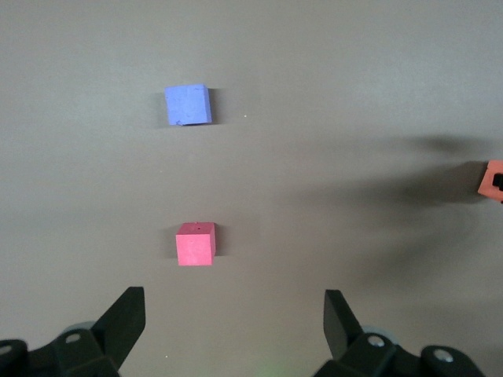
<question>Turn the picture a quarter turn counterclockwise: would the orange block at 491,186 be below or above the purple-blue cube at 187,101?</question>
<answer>above</answer>
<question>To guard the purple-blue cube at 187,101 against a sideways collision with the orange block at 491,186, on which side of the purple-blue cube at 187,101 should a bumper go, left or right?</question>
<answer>right</answer>
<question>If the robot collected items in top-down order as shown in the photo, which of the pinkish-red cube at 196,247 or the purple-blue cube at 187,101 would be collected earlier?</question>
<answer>the purple-blue cube</answer>
